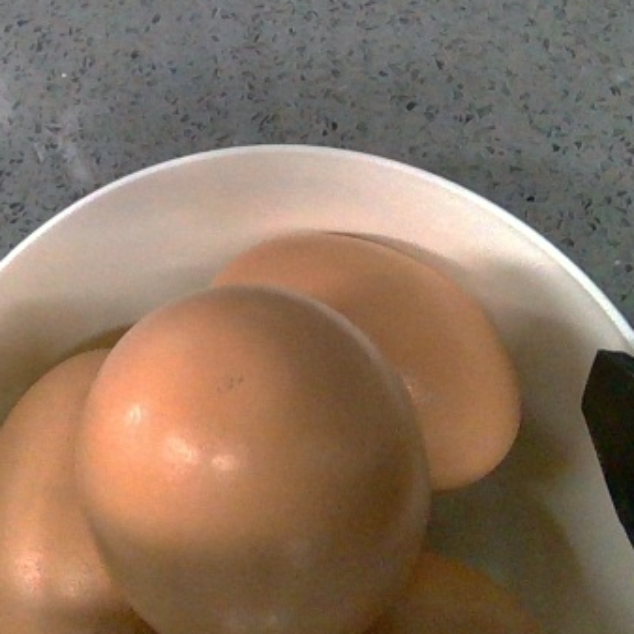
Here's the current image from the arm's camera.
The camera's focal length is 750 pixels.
How far is the egg at [254, 467] from where the fingertips are, in m? Tell me briefly. -> The distance separating the egg at [254, 467] from the fingertips is 0.027 m.
